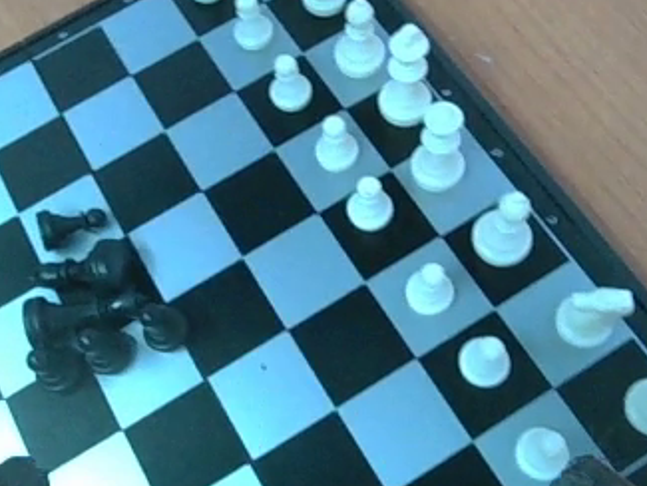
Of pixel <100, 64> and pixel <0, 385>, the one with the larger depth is pixel <100, 64>.
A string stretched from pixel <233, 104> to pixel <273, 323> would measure 0.09 m.
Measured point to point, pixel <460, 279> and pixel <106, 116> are 0.15 m apart.
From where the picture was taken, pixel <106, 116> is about 0.31 m away.
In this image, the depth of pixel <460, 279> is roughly 0.27 m.
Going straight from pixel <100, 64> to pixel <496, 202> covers 0.17 m.
